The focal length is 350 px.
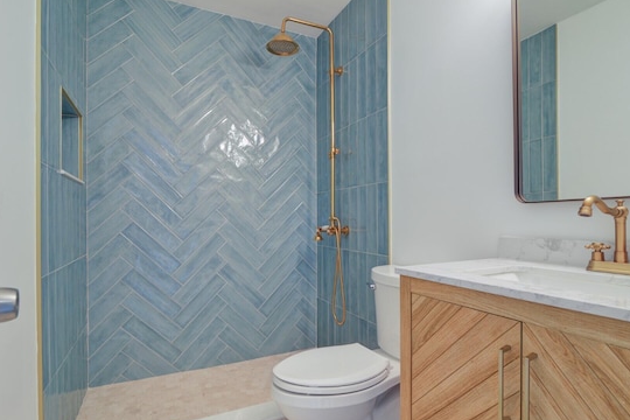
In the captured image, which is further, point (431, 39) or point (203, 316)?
point (203, 316)

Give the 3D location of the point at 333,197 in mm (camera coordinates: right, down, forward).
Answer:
(126, -83, 2448)

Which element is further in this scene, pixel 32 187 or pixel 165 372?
pixel 165 372

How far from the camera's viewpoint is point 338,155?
2455 mm

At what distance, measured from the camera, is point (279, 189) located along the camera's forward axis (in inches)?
104

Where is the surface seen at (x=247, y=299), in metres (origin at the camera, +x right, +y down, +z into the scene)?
(-0.48, 0.64, 2.51)

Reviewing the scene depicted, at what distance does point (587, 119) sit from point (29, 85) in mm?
1677

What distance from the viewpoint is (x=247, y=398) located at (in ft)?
6.47

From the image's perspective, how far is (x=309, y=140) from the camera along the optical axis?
275cm

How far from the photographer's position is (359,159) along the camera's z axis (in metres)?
2.22

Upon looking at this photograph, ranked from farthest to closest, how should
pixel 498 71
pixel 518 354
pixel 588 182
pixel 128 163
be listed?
pixel 128 163, pixel 498 71, pixel 588 182, pixel 518 354

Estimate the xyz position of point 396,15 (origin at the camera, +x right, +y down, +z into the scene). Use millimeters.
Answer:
(434, -1038, 1903)

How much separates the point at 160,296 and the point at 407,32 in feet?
6.98

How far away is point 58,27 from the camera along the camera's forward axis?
4.88 ft

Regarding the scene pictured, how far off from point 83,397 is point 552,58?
2.71m

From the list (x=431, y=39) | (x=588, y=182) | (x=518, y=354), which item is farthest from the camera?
(x=431, y=39)

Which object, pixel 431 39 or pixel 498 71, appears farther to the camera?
pixel 431 39

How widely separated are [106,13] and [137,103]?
1.79ft

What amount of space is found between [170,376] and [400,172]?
75.4 inches

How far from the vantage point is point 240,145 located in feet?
8.26

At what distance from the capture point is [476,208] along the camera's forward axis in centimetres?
142

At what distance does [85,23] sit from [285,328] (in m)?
2.33

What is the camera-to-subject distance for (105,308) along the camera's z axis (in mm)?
2145
